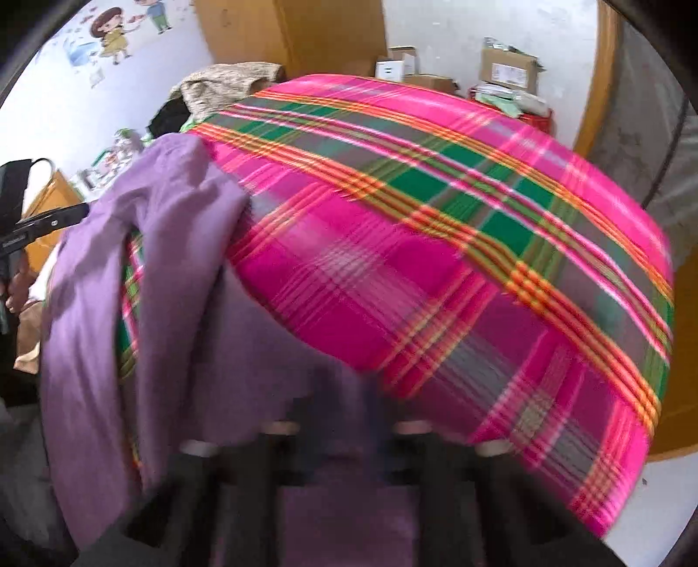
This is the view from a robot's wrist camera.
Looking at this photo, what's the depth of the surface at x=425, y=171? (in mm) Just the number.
201
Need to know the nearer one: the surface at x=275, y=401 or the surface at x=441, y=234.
surface at x=275, y=401
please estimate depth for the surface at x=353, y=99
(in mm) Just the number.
308
